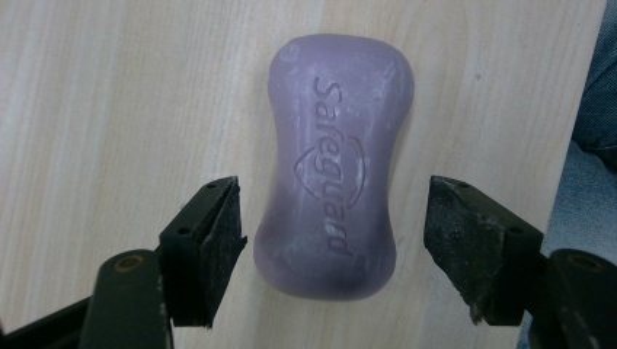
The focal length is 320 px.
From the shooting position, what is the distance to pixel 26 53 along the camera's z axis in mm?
133

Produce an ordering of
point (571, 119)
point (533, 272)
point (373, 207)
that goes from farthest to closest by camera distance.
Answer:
1. point (571, 119)
2. point (373, 207)
3. point (533, 272)

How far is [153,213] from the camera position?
13.5cm

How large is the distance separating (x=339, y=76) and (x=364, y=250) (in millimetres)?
56

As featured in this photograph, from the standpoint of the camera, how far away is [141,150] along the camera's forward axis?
133 millimetres

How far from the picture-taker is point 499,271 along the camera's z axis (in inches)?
2.62

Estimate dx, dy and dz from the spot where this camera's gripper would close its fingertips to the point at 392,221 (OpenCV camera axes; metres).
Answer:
(0.025, 0.012, 0.018)

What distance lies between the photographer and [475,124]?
129mm

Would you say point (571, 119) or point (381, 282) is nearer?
point (381, 282)

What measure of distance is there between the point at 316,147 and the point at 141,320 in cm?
6.7

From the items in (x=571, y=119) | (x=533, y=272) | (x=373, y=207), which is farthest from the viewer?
(x=571, y=119)

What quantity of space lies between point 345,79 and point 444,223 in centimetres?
5.3

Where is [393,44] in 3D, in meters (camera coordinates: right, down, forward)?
(0.035, -0.053, 0.128)

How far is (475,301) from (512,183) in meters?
0.076

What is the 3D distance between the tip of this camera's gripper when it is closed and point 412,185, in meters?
0.038

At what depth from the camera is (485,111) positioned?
0.128 m

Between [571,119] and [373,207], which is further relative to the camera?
[571,119]

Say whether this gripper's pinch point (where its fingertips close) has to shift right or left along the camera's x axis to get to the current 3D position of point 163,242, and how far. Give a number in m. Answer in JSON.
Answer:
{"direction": "left", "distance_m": 0.040}

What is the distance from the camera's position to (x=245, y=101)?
131 mm

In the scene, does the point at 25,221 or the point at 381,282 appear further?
the point at 25,221

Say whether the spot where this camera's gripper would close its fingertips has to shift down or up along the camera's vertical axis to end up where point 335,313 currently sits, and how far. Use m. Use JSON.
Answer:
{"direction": "down", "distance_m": 0.052}

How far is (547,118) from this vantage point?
12.8 cm

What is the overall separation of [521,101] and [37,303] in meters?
0.224

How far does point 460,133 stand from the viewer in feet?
0.424

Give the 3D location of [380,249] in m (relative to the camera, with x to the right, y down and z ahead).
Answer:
(0.024, 0.024, 0.103)

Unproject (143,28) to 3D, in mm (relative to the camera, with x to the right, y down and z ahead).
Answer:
(-69, -61, 131)
